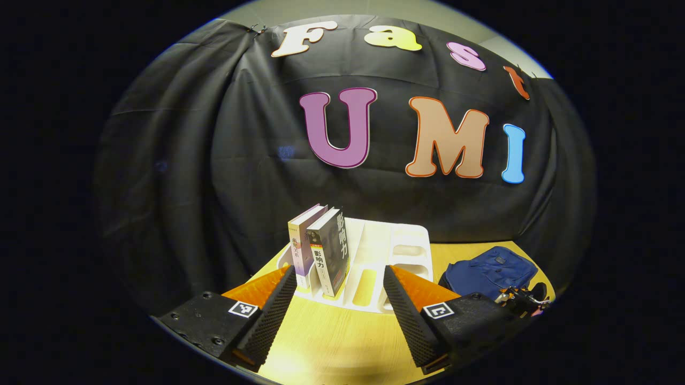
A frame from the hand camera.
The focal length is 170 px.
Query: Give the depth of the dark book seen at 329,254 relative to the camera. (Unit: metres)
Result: 0.368 m.
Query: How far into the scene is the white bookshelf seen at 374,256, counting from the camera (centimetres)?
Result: 49.4 cm.
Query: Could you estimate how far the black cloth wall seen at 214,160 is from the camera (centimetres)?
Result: 48.7 cm.
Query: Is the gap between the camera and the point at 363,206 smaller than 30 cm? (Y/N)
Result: N.
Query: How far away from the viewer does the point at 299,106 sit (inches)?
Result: 19.8 in.
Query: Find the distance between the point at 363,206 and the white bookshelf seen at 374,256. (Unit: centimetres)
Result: 20.1 cm.
